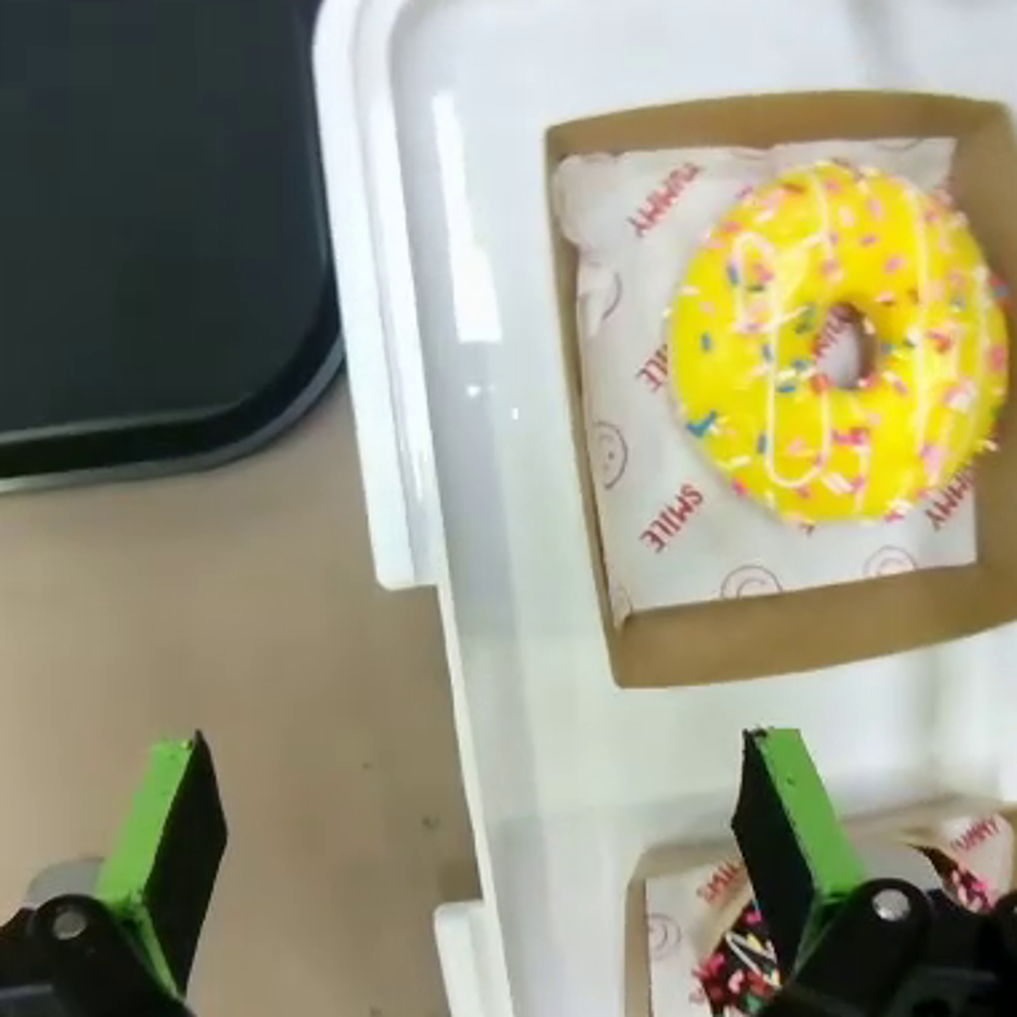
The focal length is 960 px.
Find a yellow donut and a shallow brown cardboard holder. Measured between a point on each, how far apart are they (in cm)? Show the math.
Yellow donut: pixel (834, 236), depth ≈ 22.7 cm
Shallow brown cardboard holder: pixel (719, 641), depth ≈ 25.4 cm
Gap in the image plane ≈ 10.7 cm
Depth gap = 25.4 - 22.7 = 2.7 cm
Straight-line distance = √(gap in the image plane² + depth gap²) = √(10.7² + 2.7²) = 11.0 cm
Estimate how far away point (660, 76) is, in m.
0.258
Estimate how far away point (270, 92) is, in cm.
25.6
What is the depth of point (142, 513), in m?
0.268
